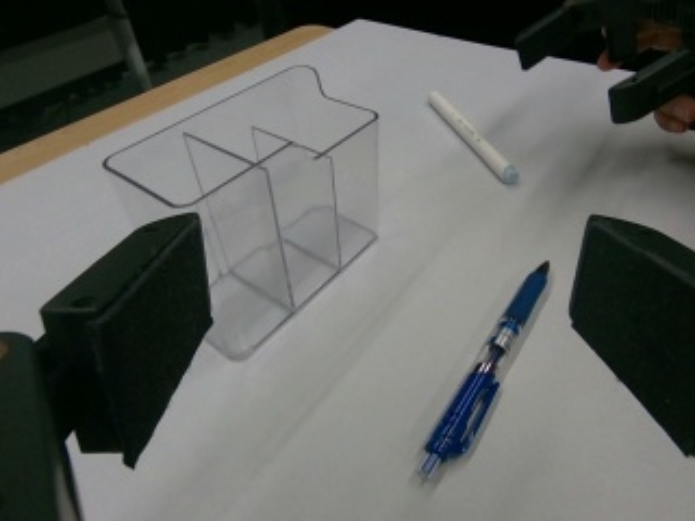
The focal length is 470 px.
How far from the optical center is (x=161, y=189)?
0.233m

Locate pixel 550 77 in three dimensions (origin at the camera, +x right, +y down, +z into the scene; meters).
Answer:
(0.207, -0.187, 0.475)

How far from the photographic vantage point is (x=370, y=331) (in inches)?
10.15

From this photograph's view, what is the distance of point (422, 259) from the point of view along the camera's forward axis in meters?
0.297

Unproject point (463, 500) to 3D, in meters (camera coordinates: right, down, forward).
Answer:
(0.048, 0.099, 0.192)

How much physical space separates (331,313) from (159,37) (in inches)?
98.44

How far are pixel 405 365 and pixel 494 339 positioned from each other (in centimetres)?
4.7

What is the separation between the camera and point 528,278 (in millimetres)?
266

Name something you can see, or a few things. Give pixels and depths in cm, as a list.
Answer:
- blue pen (487, 376): 22.1 cm
- white marker (472, 135): 38.0 cm

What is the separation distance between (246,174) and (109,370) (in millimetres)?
136

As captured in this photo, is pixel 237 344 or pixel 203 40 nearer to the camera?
pixel 237 344

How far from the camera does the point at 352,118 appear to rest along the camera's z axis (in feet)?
0.874

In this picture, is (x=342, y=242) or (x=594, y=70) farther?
(x=594, y=70)

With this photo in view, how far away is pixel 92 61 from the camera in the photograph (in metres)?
1.661

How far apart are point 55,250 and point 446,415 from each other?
0.279 m

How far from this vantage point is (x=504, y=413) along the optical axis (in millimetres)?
218

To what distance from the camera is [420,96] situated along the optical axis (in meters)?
0.460

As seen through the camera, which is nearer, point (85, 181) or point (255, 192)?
point (255, 192)
